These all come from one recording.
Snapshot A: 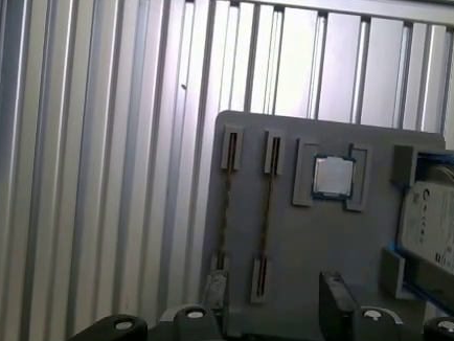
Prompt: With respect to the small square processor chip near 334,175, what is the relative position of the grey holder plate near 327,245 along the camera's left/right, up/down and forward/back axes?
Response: Left by 0.2 cm, down by 6.3 cm and forward by 1.4 cm.

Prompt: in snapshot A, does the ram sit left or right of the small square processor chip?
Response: Left.

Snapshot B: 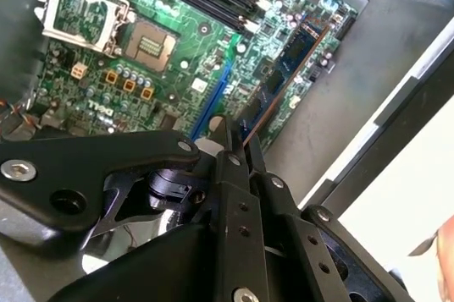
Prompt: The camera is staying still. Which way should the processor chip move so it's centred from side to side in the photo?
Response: Right.

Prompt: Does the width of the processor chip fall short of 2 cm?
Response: Nope.

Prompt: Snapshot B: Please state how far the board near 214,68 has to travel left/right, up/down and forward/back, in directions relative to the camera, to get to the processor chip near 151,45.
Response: Left by 6.0 cm, up by 1.8 cm and back by 1.4 cm.

